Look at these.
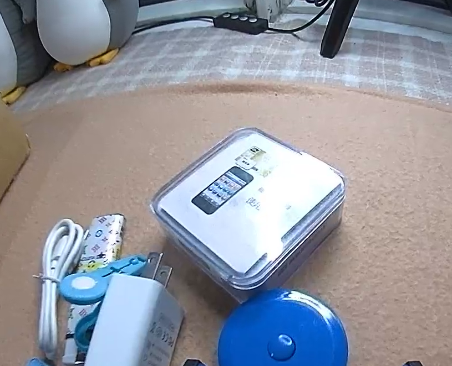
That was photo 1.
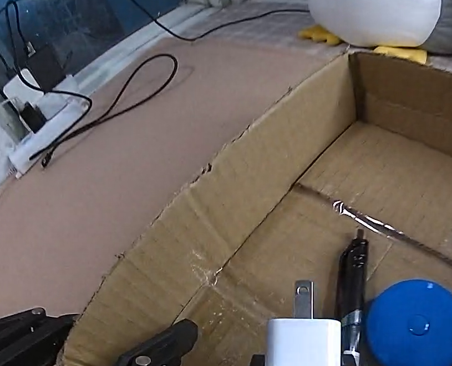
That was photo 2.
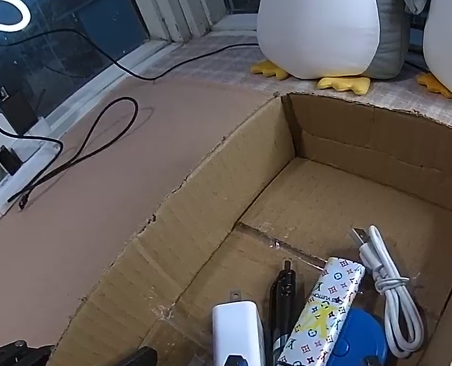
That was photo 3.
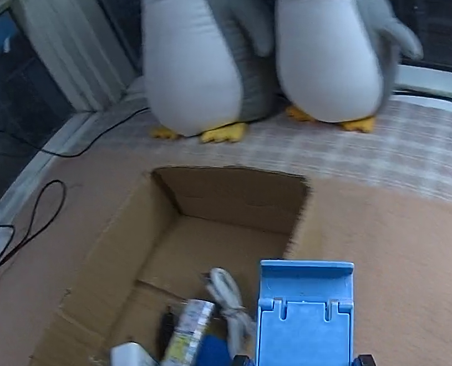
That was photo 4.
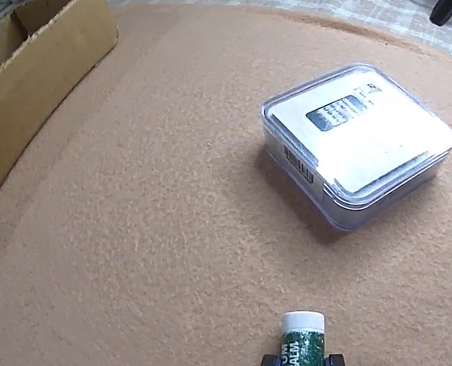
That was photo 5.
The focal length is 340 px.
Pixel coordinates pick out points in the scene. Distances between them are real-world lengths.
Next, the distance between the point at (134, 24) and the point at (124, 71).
8.4 cm
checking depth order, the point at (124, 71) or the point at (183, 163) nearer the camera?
the point at (183, 163)
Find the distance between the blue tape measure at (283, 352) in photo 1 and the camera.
11.0 cm
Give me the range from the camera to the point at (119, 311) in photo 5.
14.0 cm
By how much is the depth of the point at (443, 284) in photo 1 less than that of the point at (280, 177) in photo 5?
3.7 cm
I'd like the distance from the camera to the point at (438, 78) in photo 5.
19.0 cm
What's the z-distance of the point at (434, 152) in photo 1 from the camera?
18.0 cm
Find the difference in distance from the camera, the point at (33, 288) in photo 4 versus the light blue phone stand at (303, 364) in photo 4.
27.9 cm
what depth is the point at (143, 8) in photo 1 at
43.7 cm
